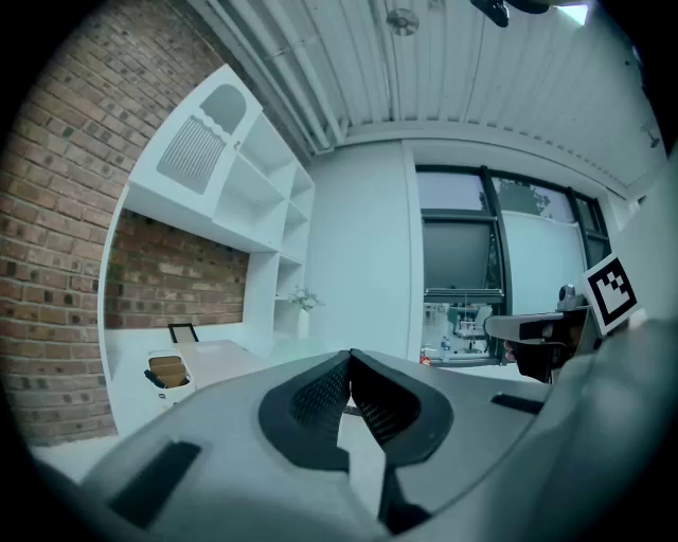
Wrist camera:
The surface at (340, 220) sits 1.43 m from the camera.
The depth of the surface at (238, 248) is 0.79 m.
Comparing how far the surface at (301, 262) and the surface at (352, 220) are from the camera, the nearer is the surface at (301, 262).
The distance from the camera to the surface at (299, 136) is 1.32 m.
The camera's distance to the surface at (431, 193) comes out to 1.62 m.
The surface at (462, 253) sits 1.48 m from the camera.
